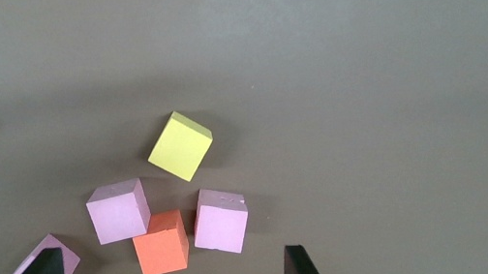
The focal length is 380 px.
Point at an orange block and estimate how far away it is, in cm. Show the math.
Position in the image: (162, 249)
Edge pixels: (154, 215), (168, 272)
Apparent size = sqrt((168 - 154)^2 + (272 - 215)^2) = 59 px
Real size ≈ 7.6 cm
Depth = focal length * real size / apparent size = 380 * 7.6 / 59 = 48.9 cm
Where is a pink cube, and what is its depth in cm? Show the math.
Position in the image: (222, 210)
Edge pixels: (217, 249), (225, 192)
Apparent size = sqrt((225 - 217)^2 + (249 - 192)^2) = 58 px
Real size ≈ 7.6 cm
Depth = focal length * real size / apparent size = 380 * 7.6 / 58 = 49.8 cm
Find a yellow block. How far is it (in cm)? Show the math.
Position in the image: (181, 147)
Edge pixels: (161, 136), (202, 158)
Apparent size = sqrt((202 - 161)^2 + (158 - 136)^2) = 47 px
Real size ≈ 5.9 cm
Depth = focal length * real size / apparent size = 380 * 5.9 / 47 = 47.7 cm
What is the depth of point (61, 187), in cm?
53.3
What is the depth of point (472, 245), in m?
0.55
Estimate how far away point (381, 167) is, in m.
0.53
